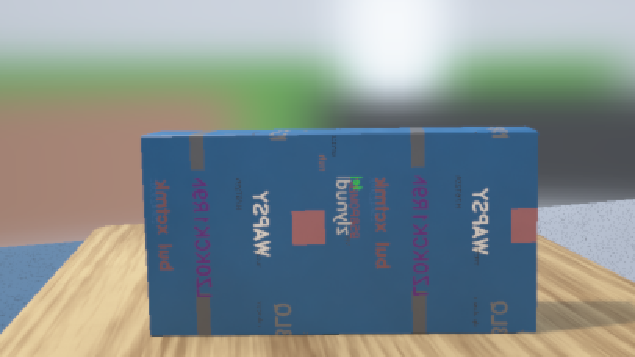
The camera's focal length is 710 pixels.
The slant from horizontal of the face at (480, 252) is 90 deg.
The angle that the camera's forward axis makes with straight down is 82 deg.
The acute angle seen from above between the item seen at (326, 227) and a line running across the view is 6 deg.
